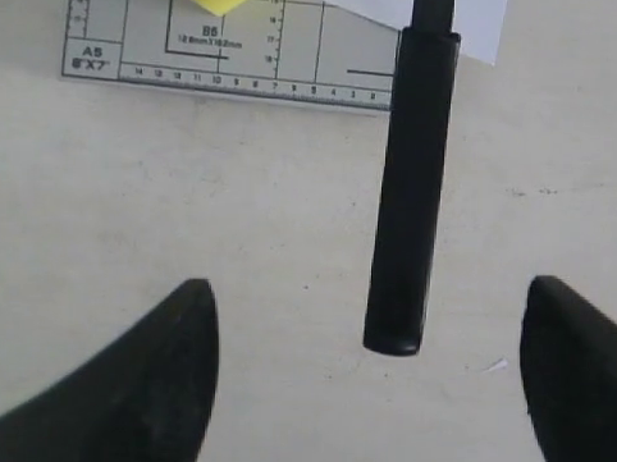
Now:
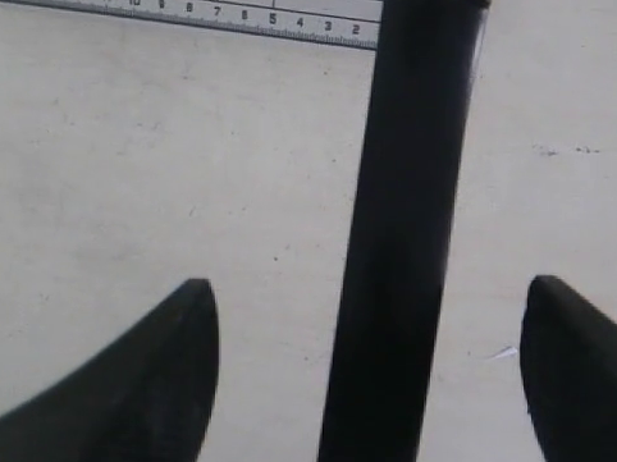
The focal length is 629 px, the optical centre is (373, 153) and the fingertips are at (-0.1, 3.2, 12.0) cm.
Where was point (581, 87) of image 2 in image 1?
[538, 142]
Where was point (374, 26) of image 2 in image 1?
[386, 94]
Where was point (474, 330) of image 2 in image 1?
[470, 346]
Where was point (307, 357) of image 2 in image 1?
[331, 376]
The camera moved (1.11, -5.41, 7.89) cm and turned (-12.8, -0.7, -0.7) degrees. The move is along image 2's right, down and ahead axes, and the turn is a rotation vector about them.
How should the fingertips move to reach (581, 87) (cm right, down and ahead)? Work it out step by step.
Match in image 1: (538, 142)
Lens distortion: small
Without the rotation = (538, 142) rotated by (12.8, 0.7, 0.7) degrees = (552, 0)
Shift in y = 0 − 87 = -87 px
Pixels from centre = 0 − 153 = -153 px
Depth = (focal length × move down − pixels from centre × move ahead) / shift = (629 × (-5.41) − (-153) × 7.89) / (-87) = (-3402.89 − (-1207.17)) / (-87) = -2195.72 / (-87) = 25.2 cm
Right of the camera = (x − centre x) × depth / focal length = (581 − 373) × 25.2 / 629 = 8.3 cm
Down from the camera = (y − centre y) × depth / focal length = (87 − 153) × 25.2 / 629 = -2.6 cm
From the fingertips = (right, down, depth) − fingertips = (8.3, -2.6, 25.2) − (-0.1, 3.2, 12.0) = (8.4, -5.8, 13.2) cm
Would closing now pinch that exact spot? no
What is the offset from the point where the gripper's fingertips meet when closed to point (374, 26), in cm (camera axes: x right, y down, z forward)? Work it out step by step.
Match in image 1: (386, 94)
Lens distortion: small
Without the rotation = (386, 94) rotated by (12.8, 0.7, 0.7) degrees = (396, -53)
Shift in y = -53 − 26 = -79 px
Pixels from centre = -53 − 153 = -206 px
Depth = (focal length × move down − pixels from centre × move ahead) / shift = (629 × (-5.41) − (-206) × 7.89) / (-79) = (-3402.89 − (-1625.34)) / (-79) = -1777.55 / (-79) = 22.5 cm
Right of the camera = (x − centre x) × depth / focal length = (374 − 373) × 22.5 / 629 = 0.0 cm
Down from the camera = (y − centre y) × depth / focal length = (26 − 153) × 22.5 / 629 = -4.5 cm
From the fingertips = (right, down, depth) − fingertips = (0.0, -4.5, 22.5) − (-0.1, 3.2, 12.0) = (0.1, -7.7, 10.5) cm
Would closing now pinch that exact spot? no
